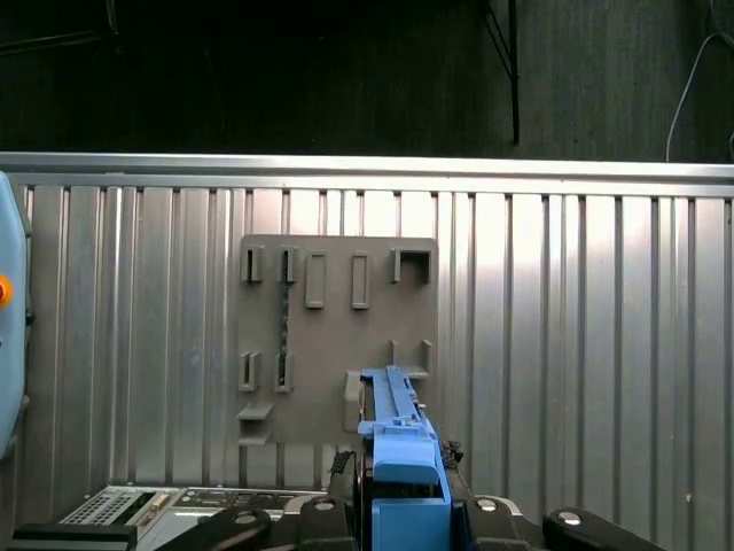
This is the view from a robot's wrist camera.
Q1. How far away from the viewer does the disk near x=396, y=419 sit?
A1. It's 15.7 centimetres away.

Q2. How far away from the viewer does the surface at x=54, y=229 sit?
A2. It's 48.1 centimetres away.

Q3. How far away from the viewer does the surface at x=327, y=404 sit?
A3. It's 47.2 centimetres away.

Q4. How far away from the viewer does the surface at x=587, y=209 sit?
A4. It's 48.2 centimetres away.

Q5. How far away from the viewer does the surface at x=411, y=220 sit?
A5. It's 48.3 centimetres away.

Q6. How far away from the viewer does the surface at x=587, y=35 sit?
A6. It's 129.4 centimetres away.

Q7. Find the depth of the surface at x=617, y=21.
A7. 129.6 centimetres.

